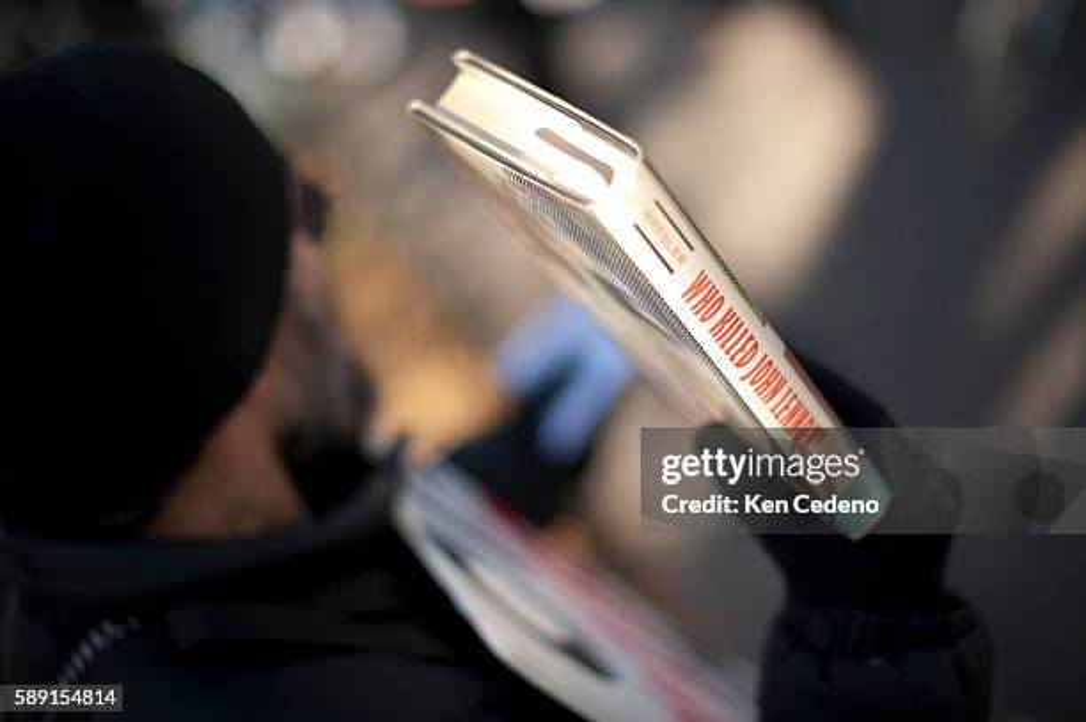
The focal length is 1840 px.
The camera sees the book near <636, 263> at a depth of 67.9 centimetres.
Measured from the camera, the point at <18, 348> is 89.5 centimetres away.
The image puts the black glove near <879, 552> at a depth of 85.8 centimetres.
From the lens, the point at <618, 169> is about 67.4 centimetres away.
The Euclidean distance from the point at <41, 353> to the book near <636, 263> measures 35.6 centimetres.
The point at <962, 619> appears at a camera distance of 88.1 centimetres.
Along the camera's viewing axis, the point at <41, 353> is 89.8 centimetres out.
